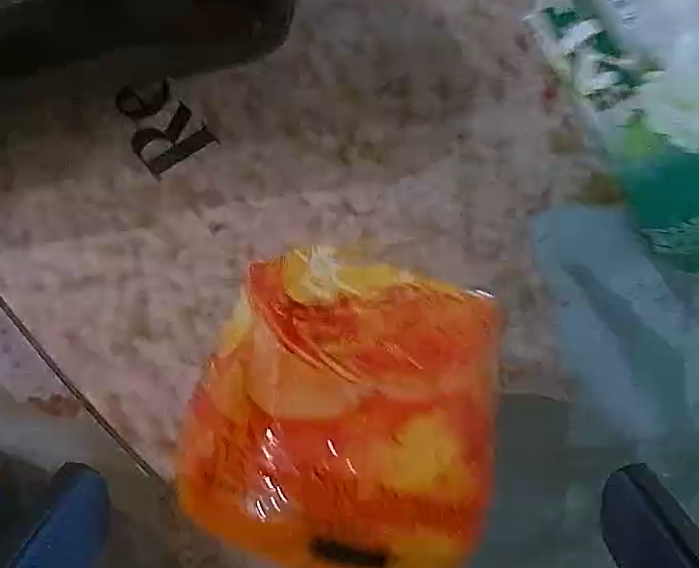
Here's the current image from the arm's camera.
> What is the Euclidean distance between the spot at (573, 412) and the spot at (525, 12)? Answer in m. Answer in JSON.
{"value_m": 0.119}
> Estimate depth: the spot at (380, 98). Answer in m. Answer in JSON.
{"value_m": 0.155}
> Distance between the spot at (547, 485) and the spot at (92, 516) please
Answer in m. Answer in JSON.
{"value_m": 0.124}
